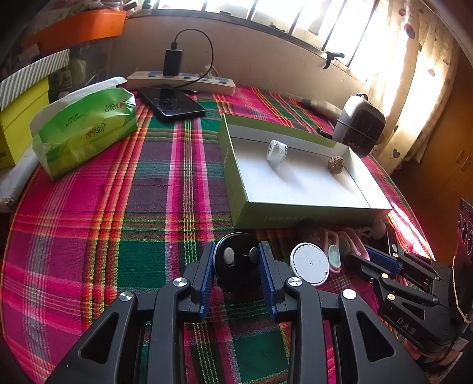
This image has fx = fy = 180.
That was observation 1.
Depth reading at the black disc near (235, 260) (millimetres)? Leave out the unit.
106
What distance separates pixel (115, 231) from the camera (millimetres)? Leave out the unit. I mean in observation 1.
120
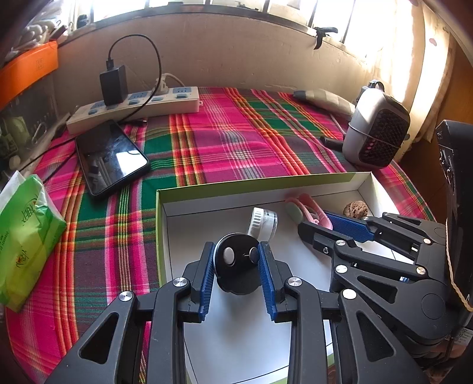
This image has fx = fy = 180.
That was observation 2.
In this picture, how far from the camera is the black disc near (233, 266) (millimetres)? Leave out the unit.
105
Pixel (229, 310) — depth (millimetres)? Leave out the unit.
110
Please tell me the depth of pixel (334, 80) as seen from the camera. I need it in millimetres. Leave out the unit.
428
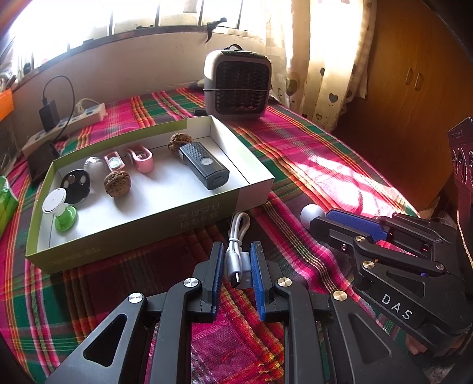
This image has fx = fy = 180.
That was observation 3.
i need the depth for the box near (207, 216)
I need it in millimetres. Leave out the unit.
148
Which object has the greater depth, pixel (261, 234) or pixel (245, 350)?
pixel (261, 234)
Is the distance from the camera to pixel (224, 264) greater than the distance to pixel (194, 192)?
No
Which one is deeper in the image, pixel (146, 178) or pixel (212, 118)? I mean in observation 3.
pixel (212, 118)
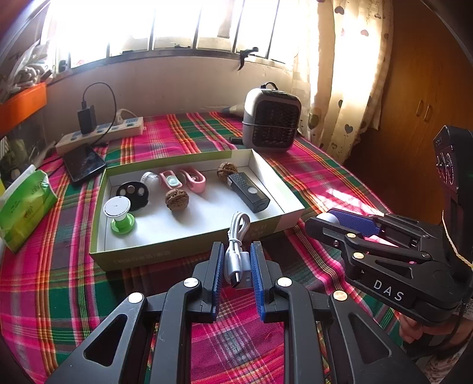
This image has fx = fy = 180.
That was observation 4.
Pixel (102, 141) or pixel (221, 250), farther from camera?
pixel (102, 141)
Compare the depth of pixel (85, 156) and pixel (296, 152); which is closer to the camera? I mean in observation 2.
pixel (85, 156)
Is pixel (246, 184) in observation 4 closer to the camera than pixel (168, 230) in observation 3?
No
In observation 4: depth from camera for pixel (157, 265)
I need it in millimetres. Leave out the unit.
166
